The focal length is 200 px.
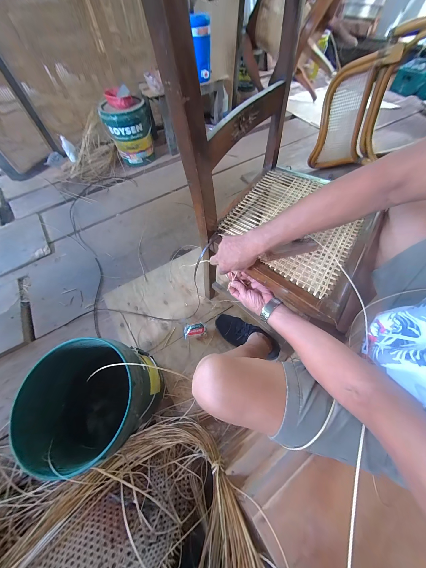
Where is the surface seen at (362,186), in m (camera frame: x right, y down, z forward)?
(0.222, -0.145, 0.291)

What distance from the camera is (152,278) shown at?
3.221 feet

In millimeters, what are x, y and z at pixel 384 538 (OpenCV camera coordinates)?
(312, 464, 356)

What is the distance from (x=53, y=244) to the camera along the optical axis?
3.686 ft

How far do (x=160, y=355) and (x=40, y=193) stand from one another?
1.45m

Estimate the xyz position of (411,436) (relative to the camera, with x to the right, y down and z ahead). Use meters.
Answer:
(0.203, 0.156, 0.199)

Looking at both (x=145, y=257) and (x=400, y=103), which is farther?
(x=400, y=103)

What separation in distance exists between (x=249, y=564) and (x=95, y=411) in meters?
0.49

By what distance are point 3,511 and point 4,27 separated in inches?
93.02

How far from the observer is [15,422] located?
462 millimetres

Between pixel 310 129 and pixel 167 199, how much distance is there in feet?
4.39

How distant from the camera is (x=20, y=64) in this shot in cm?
128.8

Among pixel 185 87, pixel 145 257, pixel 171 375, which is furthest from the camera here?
pixel 145 257

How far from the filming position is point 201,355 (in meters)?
0.80

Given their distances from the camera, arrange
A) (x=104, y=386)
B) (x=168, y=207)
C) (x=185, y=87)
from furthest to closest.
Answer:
(x=168, y=207)
(x=104, y=386)
(x=185, y=87)

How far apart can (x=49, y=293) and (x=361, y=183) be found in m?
1.26

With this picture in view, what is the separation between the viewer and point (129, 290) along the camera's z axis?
949 mm

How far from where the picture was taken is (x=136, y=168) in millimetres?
1405

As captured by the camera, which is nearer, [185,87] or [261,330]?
[185,87]

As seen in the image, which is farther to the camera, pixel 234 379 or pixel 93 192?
pixel 93 192

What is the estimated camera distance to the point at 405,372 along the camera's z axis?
0.30m

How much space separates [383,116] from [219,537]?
8.501 feet

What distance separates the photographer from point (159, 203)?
48.21 inches
